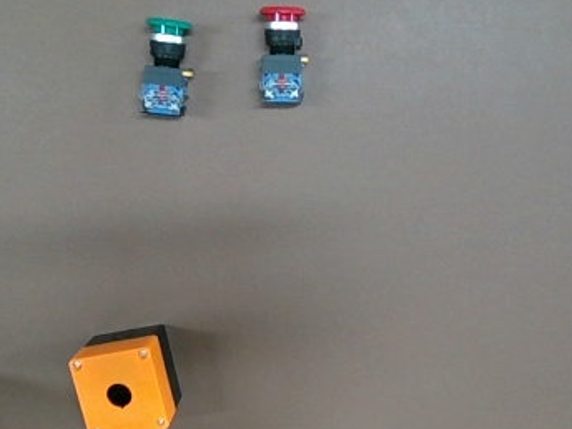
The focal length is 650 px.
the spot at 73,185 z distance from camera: 590 mm
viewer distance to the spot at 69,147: 585 mm
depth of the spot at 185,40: 567 mm
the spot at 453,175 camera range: 577 mm
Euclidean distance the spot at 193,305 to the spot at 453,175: 267 mm
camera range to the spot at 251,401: 618 mm
